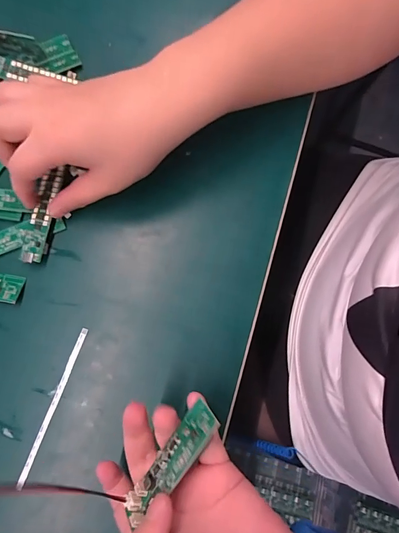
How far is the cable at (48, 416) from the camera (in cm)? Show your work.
Opposite edges: (85, 328), (19, 486)
Physical size ≈ 12.2 cm
Size in pixels = √((85 - 19)² + (486 - 328)²) = 171 px
Focal length ≈ 360 px
Depth = focal length · physical size / size in pixels = 360 · 12.2 / 171 = 25.7 cm
